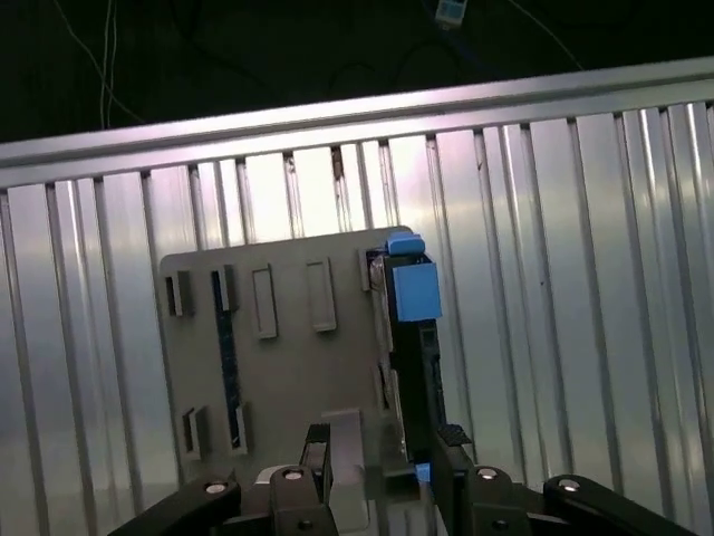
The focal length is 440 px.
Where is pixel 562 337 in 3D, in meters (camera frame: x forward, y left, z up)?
(0.368, -0.174, -0.054)

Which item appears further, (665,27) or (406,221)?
(665,27)

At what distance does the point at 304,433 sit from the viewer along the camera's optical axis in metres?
0.36

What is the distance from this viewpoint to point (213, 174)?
1.203 feet

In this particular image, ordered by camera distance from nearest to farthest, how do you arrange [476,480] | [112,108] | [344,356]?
[476,480], [344,356], [112,108]

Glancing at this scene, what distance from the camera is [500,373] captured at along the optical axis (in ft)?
1.21

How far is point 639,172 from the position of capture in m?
0.37

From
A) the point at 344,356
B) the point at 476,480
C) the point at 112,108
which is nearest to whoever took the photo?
the point at 476,480

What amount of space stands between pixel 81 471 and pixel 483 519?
38.7 cm

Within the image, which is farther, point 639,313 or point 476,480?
point 639,313

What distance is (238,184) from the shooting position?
368 millimetres

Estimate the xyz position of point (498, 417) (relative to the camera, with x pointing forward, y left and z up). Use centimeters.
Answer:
(36.7, -12.0, -12.0)

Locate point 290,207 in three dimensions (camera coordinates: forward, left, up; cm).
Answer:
(37.0, 5.3, 5.5)

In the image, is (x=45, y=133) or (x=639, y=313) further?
(x=45, y=133)

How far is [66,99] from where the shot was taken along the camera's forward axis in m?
1.21

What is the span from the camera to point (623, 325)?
0.37 metres

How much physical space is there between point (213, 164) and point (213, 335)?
14.1 centimetres

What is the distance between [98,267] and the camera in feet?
1.20

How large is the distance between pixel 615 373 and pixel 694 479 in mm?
112

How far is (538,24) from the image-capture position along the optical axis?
119.8 cm

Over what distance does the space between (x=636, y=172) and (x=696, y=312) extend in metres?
0.13

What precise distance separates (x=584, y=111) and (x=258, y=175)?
0.28 m

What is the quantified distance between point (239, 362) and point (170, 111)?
1.07 meters
